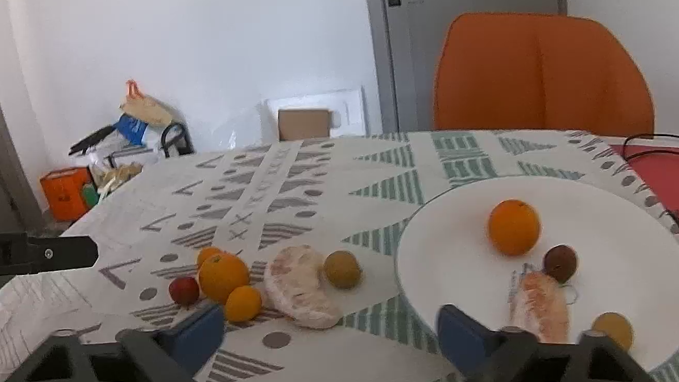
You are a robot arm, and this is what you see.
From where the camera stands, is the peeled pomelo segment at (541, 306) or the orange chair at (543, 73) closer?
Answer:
the peeled pomelo segment
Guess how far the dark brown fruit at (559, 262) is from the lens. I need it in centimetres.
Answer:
22.5 centimetres
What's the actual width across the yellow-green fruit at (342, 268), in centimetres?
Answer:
3.1 centimetres
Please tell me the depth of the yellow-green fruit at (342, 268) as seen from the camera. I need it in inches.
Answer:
10.7 inches
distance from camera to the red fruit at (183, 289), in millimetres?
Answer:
280 millimetres
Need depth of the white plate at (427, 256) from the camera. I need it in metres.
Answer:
0.253 metres
